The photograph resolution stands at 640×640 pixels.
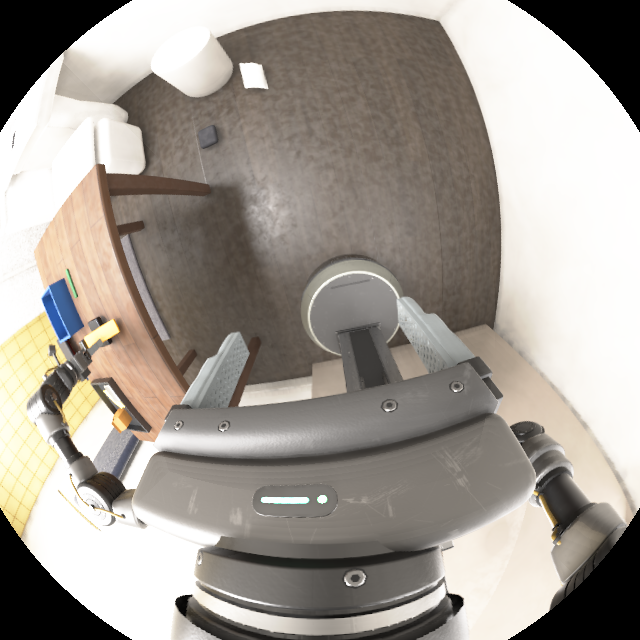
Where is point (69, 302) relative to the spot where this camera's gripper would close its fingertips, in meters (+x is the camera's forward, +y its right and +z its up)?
(0.272, -0.882, 0.067)

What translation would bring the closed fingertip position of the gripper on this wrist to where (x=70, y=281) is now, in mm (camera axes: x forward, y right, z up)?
(247, -835, 134)

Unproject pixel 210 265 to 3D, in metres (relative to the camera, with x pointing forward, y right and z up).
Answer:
(1.210, -0.660, 0.329)

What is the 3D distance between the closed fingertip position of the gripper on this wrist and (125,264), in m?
0.614

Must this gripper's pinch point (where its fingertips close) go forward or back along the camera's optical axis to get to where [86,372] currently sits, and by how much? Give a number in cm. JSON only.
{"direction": "forward", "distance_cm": 20.2}

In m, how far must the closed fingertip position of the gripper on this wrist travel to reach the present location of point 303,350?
1.355

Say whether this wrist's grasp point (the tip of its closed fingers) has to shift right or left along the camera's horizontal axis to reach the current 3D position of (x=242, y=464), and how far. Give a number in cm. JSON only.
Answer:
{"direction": "left", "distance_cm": 1.9}

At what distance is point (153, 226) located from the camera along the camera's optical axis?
1068 millimetres

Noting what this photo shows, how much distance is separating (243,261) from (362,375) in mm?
902

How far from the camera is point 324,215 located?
1.101m

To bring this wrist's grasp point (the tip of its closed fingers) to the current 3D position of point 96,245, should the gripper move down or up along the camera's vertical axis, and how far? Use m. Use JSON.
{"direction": "up", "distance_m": 0.213}

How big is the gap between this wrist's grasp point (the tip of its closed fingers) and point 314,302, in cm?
90.8

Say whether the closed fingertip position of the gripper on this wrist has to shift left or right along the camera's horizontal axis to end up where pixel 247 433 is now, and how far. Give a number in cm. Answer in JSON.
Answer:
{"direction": "left", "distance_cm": 2.0}

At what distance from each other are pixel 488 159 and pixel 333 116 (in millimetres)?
1007

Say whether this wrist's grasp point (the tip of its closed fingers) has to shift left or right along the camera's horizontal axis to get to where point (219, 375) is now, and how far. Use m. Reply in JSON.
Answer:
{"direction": "left", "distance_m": 0.055}

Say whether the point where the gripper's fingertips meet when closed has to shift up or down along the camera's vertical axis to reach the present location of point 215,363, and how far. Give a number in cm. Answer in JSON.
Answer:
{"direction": "down", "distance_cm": 2.0}

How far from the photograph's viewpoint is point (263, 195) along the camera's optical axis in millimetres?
1042

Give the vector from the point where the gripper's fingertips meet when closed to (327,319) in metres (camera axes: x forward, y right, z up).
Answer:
(0.945, 0.038, 0.008)

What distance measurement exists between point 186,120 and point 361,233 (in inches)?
51.06

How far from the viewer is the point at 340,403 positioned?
0.200ft
